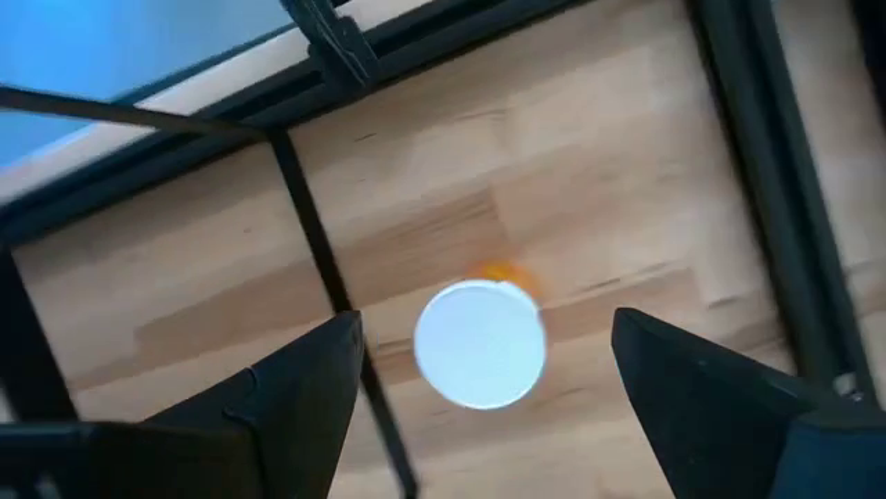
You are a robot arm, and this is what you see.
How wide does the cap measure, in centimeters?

4.6 centimetres or so.

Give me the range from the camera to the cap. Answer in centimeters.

It's about 15.5 centimetres away.

